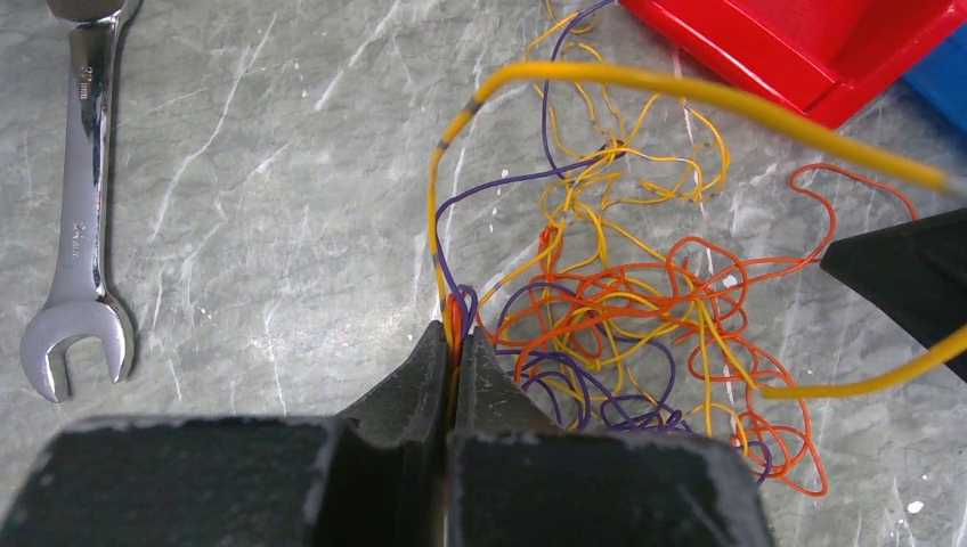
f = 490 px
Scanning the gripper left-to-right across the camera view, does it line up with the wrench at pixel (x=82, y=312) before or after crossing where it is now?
before

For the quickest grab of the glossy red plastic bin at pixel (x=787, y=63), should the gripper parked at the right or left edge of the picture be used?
right

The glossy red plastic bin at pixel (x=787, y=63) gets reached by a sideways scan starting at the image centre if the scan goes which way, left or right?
right

